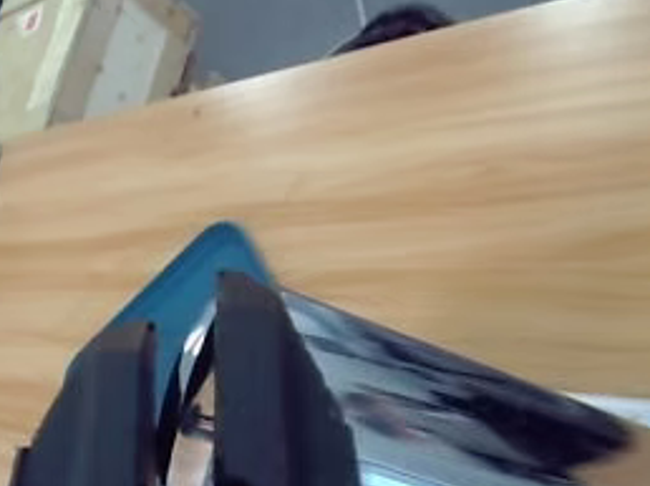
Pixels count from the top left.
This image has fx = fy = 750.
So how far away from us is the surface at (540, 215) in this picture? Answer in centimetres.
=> About 49.6 cm from the camera.
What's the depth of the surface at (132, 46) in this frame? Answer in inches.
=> 61.1 in from the camera.
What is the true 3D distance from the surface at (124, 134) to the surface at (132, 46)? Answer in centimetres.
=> Straight line: 82.8 cm.
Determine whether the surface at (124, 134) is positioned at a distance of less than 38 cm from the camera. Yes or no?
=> No.
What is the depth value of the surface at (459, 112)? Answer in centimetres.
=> That's 56.5 cm.
